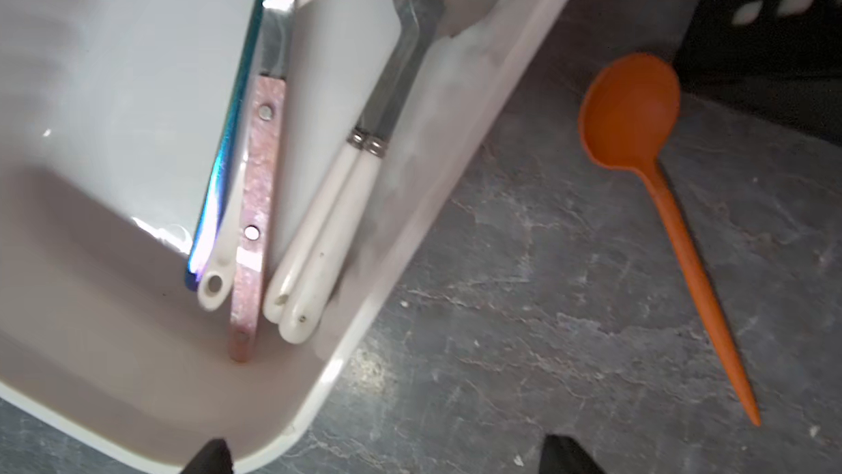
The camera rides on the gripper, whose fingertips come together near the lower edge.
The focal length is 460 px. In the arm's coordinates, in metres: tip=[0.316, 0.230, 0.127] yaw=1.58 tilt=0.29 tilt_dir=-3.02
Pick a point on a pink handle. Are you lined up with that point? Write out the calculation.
Pink handle: pixel (269, 88)
Spot straight below the gripper: (399, 279)
Gap right in the picture ≈ -0.049 m
Gap up in the picture ≈ 0.078 m
Picture right, in the arm's axes = (cos(yaw), sin(yaw)) = (cos(1.58), sin(1.58)) = (-0.009, 1.000)
Picture up, in the arm's axes = (-sin(yaw), cos(yaw)) = (-1.000, -0.009)
Move = gap right * picture right + gap up * picture up = -0.049 * (-0.009, 1.000) + 0.078 * (-1.000, -0.009) = (-0.078, -0.050) m
Goal = tip + move = (0.316, 0.230) + (-0.078, -0.050) = (0.238, 0.180) m
Length of the move = sqrt((-0.078)^2 + (-0.050)^2) = 0.093 m
Lined up (within 0.02 m)? 0.093 >= 0.02, so no
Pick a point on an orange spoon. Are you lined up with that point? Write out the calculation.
Orange spoon: pixel (634, 97)
Spot straight below the gripper: (399, 279)
Gap right in the picture ≈ 0.091 m
Gap up in the picture ≈ 0.076 m
Picture right, in the arm's axes = (cos(yaw), sin(yaw)) = (cos(1.58), sin(1.58)) = (-0.009, 1.000)
Picture up, in the arm's axes = (-sin(yaw), cos(yaw)) = (-1.000, -0.009)
Move = gap right * picture right + gap up * picture up = 0.091 * (-0.009, 1.000) + 0.076 * (-1.000, -0.009) = (-0.077, 0.090) m
Goal = tip + move = (0.316, 0.230) + (-0.077, 0.090) = (0.239, 0.320) m
Length of the move = sqrt((-0.077)^2 + 0.090^2) = 0.118 m
Lined up (within 0.02 m)? 0.118 >= 0.02, so no
